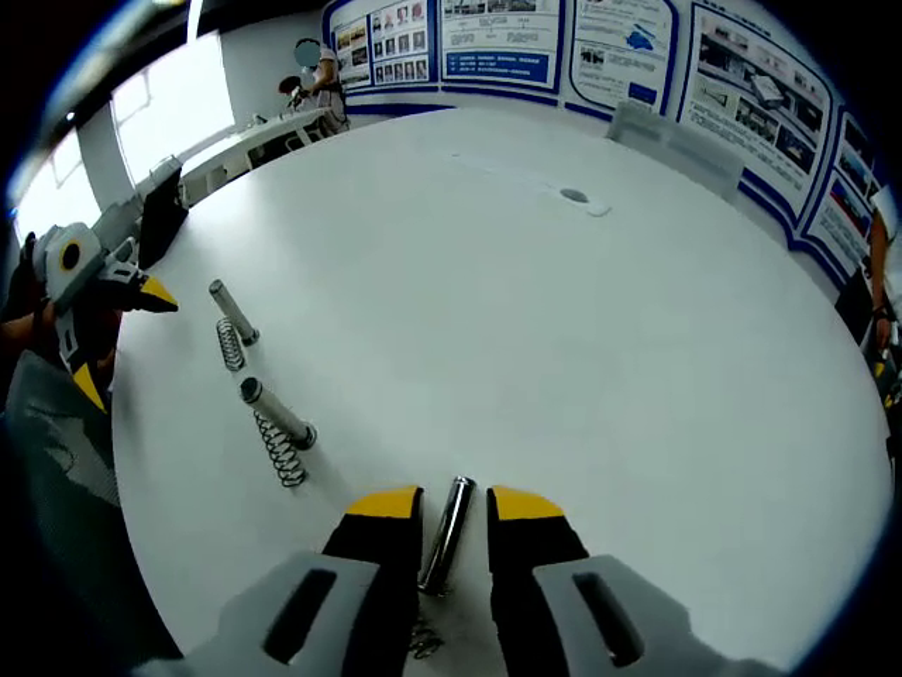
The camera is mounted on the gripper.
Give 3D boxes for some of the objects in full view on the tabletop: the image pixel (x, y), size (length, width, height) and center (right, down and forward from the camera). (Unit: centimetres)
1. metal pin: [262, 401]; [1.3, 1.1, 5.8]; [-8.3, 3.9, 12.6] cm

